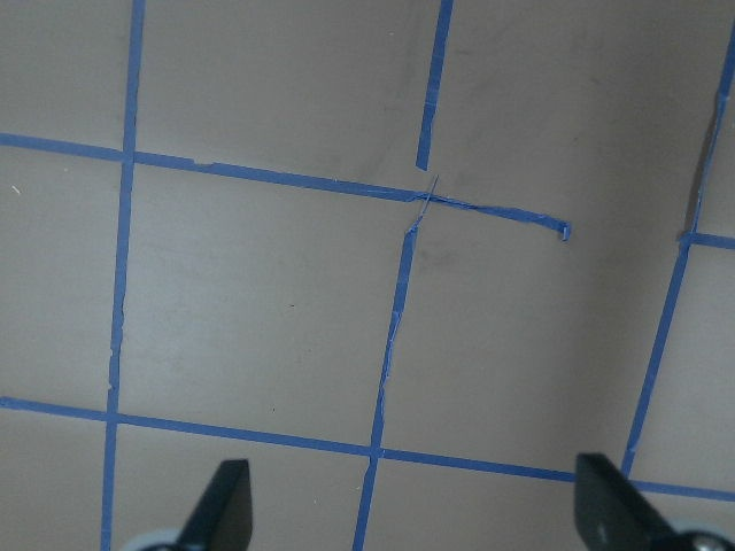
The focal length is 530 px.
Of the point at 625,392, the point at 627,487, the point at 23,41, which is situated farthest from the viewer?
the point at 625,392

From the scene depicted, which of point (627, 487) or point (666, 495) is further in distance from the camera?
point (666, 495)

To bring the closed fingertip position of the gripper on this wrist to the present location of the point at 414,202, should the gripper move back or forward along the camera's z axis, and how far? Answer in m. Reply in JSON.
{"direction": "forward", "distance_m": 0.293}

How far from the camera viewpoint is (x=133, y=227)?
0.457 meters

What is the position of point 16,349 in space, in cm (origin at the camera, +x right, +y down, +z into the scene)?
(-31.7, 6.5, 47.8)

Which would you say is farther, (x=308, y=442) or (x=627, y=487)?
(x=308, y=442)

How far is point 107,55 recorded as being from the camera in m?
0.431

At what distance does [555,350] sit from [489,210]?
0.141 m

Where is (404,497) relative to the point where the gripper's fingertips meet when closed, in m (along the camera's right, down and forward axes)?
(0.022, 0.152, 0.346)

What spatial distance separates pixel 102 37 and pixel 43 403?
0.327m

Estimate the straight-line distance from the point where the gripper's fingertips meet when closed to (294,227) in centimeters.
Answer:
32.3

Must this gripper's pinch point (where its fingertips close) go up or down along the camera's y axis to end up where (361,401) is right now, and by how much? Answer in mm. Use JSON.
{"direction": "down", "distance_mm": 55}

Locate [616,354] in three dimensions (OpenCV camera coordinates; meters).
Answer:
(0.223, 0.069, 0.480)

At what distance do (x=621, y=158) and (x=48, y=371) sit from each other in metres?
0.537

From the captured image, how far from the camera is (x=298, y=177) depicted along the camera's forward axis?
0.449m

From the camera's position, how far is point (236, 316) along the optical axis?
1.550 feet

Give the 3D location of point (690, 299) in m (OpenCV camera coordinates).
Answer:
(0.284, 0.019, 0.470)

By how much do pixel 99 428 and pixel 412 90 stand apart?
16.29 inches

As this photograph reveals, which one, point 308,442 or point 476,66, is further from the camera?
point 308,442

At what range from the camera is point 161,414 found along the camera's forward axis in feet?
1.609

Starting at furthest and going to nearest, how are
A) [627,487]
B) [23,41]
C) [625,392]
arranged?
[625,392]
[23,41]
[627,487]

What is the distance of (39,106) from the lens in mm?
438

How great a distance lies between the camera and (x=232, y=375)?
483mm

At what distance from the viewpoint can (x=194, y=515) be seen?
0.117 metres

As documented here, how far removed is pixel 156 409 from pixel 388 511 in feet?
0.781

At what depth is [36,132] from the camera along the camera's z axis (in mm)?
442

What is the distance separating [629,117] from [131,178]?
0.419m
